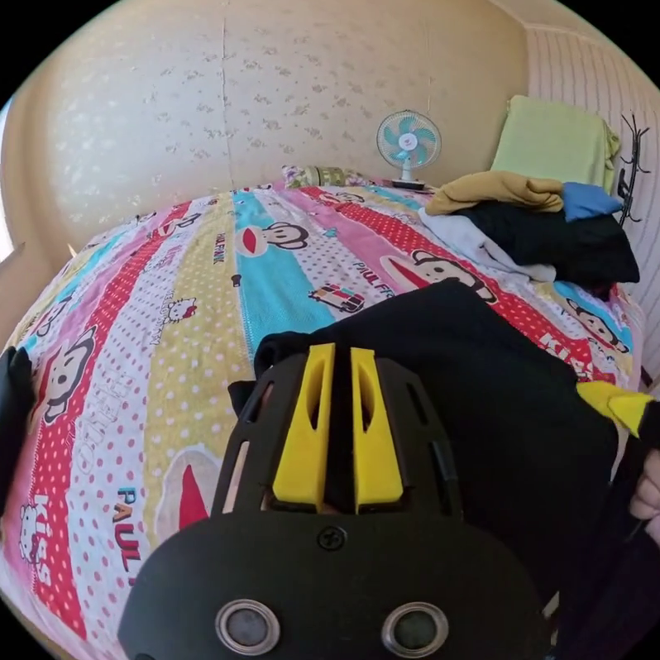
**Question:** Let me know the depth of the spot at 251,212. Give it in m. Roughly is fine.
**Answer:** Roughly 0.82 meters from the viewpoint.

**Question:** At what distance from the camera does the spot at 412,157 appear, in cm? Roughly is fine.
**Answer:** Maybe 126 centimeters.

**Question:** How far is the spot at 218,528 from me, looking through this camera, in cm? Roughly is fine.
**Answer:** 4 centimeters or so.

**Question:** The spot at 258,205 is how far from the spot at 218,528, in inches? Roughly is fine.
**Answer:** 43 inches or so.

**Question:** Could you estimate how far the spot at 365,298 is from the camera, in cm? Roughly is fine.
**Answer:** Looks like 38 centimeters.

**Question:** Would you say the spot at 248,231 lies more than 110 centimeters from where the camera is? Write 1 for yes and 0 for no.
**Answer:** 0

